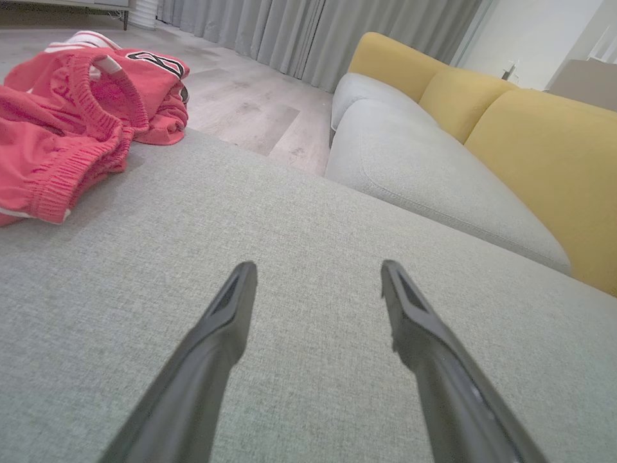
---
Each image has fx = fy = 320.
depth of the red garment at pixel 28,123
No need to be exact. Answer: 22 cm
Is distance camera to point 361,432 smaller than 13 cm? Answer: no
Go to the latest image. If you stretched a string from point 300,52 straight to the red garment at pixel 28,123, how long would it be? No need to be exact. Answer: 362 cm
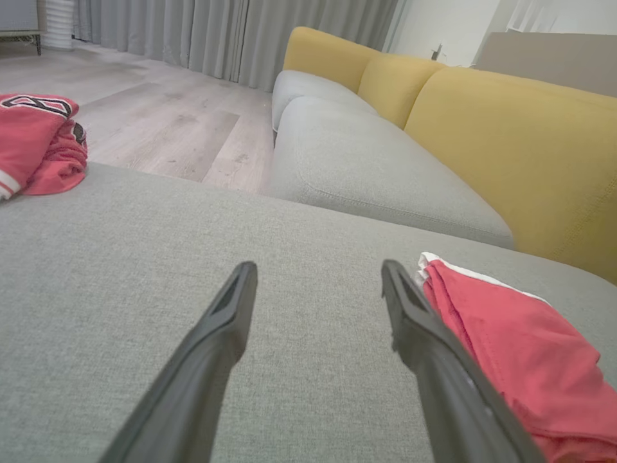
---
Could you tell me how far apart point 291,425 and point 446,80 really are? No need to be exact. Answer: 152 cm
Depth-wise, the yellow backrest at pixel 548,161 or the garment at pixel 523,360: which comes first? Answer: the garment
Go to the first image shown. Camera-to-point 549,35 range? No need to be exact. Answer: 172 cm
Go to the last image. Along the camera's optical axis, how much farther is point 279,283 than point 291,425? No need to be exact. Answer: 9 cm
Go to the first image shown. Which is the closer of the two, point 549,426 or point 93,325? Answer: point 93,325
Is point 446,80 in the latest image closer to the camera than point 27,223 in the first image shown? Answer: no
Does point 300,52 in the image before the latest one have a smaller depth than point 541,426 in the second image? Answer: no
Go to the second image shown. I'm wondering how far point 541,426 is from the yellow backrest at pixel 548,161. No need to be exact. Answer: 78 cm
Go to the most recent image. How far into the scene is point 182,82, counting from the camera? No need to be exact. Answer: 269 cm
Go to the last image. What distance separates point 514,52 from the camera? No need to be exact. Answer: 140 cm
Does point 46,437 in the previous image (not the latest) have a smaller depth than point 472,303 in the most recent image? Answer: yes
